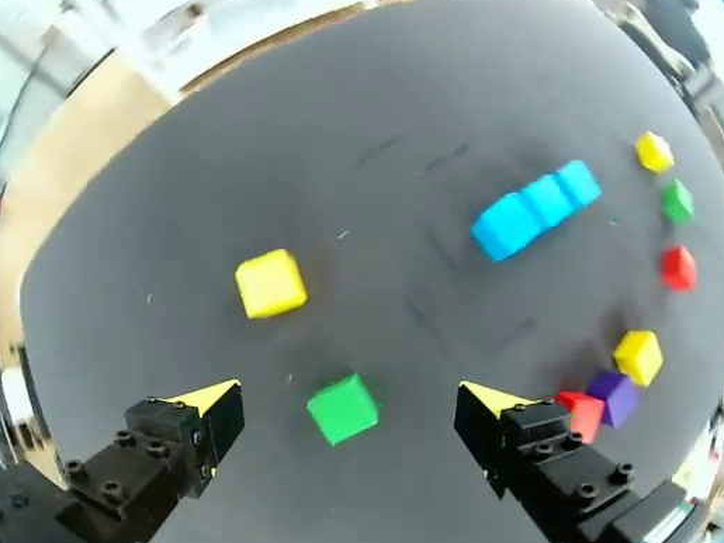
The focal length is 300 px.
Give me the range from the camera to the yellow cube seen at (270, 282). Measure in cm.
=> It's roughly 16.7 cm from the lens.
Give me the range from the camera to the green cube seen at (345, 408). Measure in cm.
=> It's roughly 15.2 cm from the lens.
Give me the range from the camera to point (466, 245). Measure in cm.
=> It's roughly 19.4 cm from the lens.
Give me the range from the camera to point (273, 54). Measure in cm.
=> It's roughly 23.7 cm from the lens.
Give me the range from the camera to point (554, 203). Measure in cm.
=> It's roughly 16.5 cm from the lens.
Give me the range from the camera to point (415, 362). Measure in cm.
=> It's roughly 18.2 cm from the lens.
